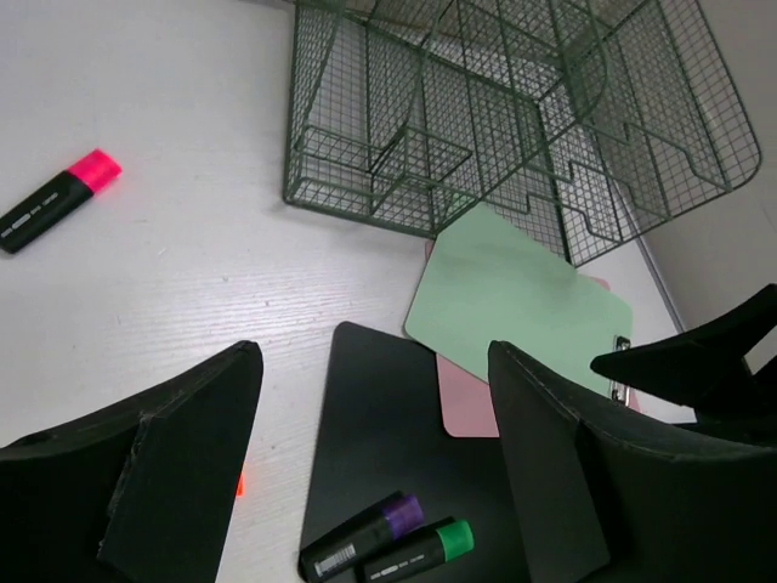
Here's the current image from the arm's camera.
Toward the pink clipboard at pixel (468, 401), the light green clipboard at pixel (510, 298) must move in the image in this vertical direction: down.
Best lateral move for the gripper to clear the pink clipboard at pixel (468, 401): left.
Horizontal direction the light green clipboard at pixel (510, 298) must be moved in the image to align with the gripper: left.
